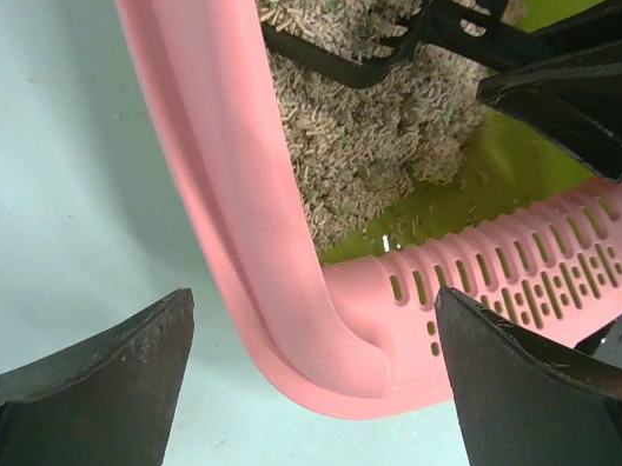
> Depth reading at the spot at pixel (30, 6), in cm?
Maybe 24.4cm.
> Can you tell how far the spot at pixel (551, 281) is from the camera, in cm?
About 22.9cm.
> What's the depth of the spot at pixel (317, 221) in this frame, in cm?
Its depth is about 27.3cm.
